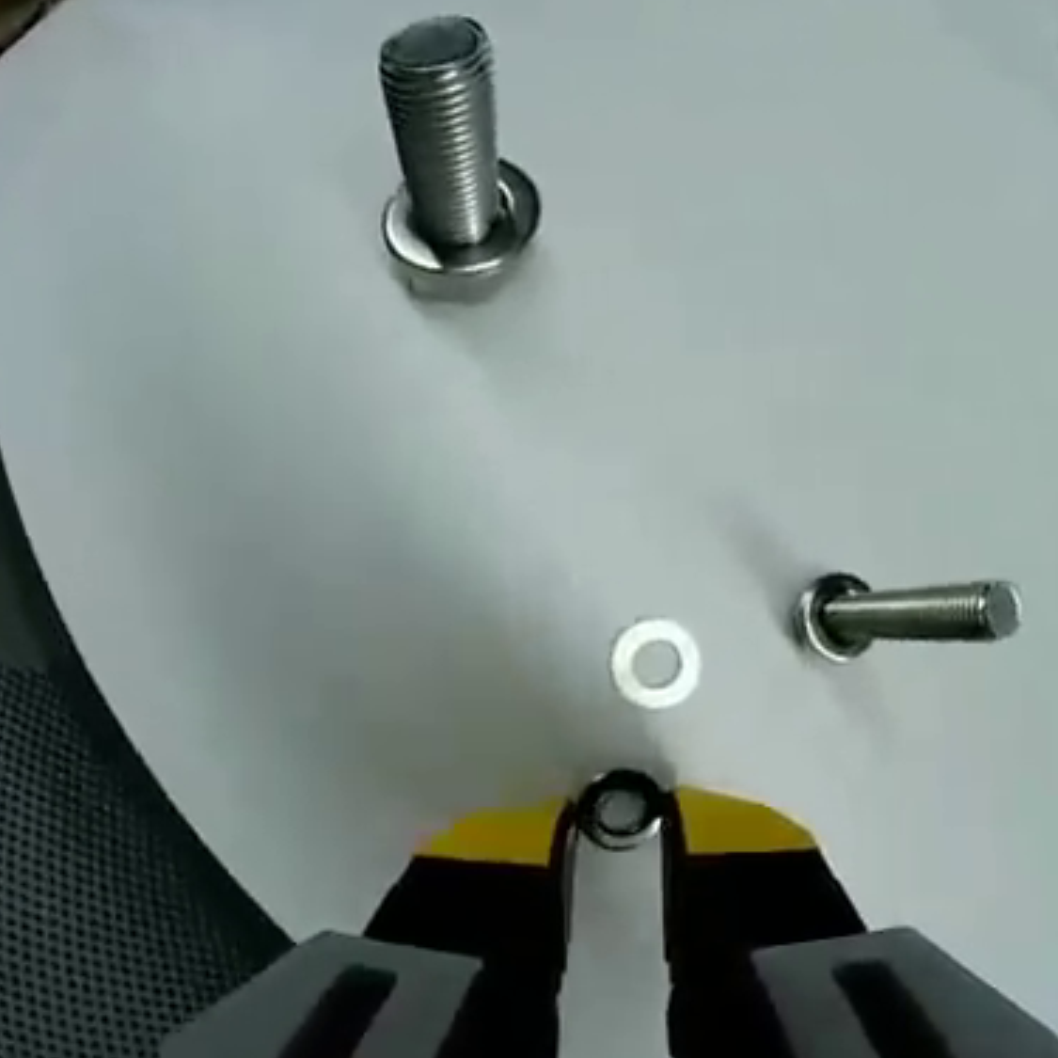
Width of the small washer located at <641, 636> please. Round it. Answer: ~0.02 meters
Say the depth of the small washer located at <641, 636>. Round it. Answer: ~0.13 meters
